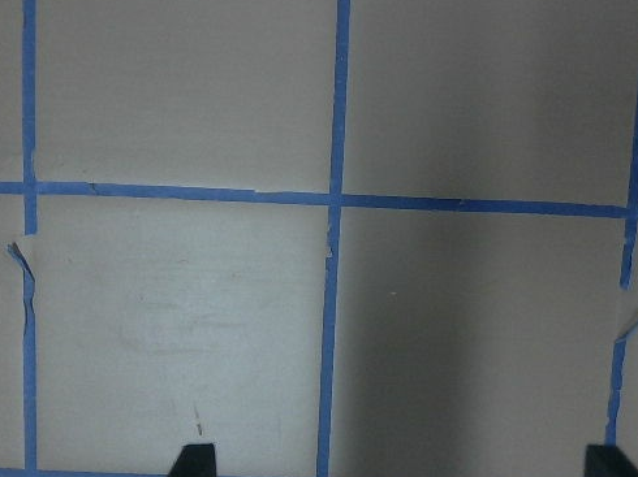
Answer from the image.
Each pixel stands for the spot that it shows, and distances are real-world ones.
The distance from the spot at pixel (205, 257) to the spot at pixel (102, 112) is 14 centimetres.
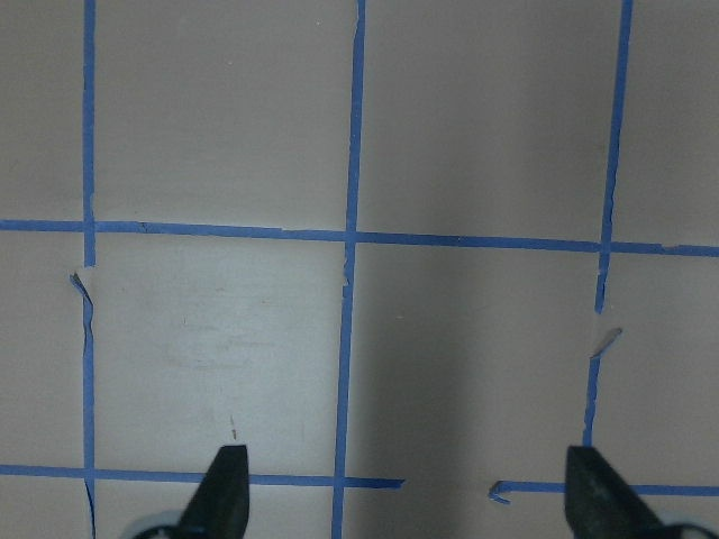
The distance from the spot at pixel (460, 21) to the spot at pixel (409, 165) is 13 centimetres.
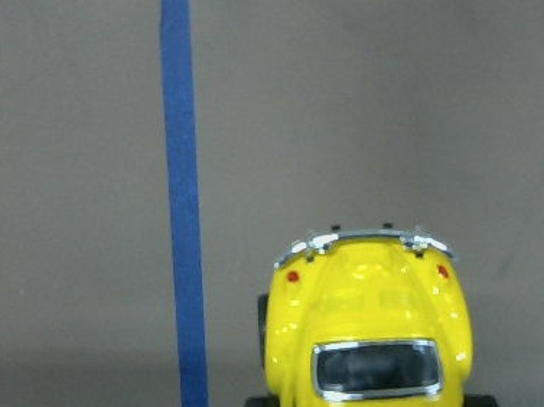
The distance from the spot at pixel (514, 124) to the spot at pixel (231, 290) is 12 centimetres.
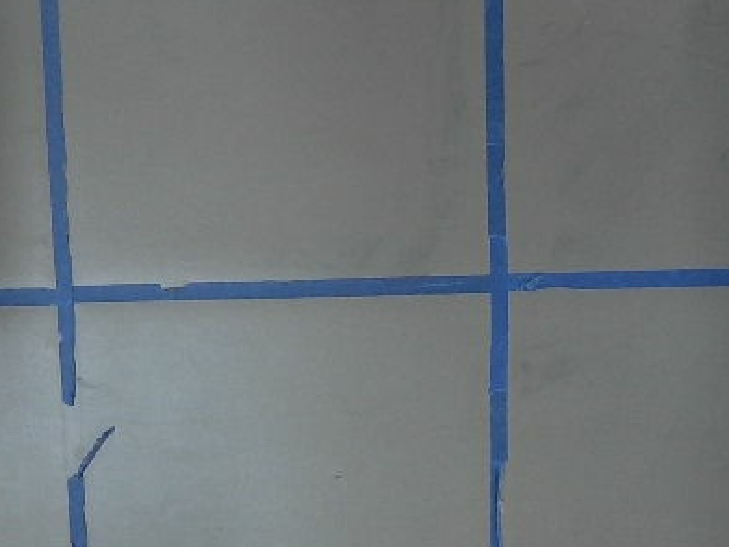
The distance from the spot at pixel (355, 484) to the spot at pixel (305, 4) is 27 centimetres.
